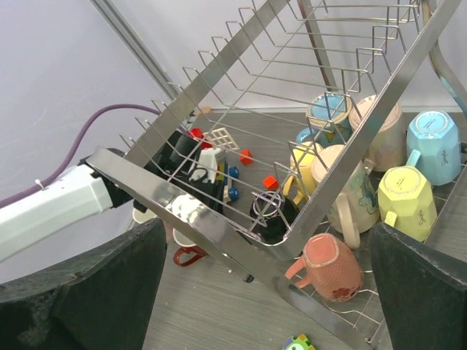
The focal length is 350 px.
(1) If a flashlight at the yellow cup at (405, 191) were aimed straight at the pale pink cup at (328, 261), which way across the photo would its beam point, left or right? Answer in JSON.
Solution: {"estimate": "left"}
(2) Is the pale pink cup at (328, 261)'s center x pixel coordinate greater than the light blue cup at (433, 142)'s? Answer in JSON.
Solution: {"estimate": "no"}
(3) Is the yellow cup at (405, 191) lost if only the left half of the frame is kept? Answer in JSON.
Solution: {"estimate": "yes"}
(4) Would shoving the light blue cup at (433, 142) leftward bring it closer to the middle of the picture? Answer in JSON.
Solution: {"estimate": "yes"}
